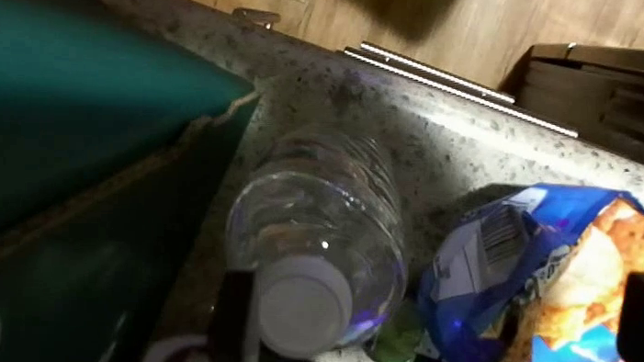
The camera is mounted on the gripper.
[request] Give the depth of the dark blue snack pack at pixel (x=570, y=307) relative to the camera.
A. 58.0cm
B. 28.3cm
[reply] B
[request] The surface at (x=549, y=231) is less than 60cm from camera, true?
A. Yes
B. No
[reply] A
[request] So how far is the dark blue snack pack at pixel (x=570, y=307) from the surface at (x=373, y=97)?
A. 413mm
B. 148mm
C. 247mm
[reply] B
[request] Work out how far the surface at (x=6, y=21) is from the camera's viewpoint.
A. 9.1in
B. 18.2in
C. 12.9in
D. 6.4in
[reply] A
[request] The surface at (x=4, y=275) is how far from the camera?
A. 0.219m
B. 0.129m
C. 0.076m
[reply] B
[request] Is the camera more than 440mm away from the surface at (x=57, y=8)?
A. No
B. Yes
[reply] A
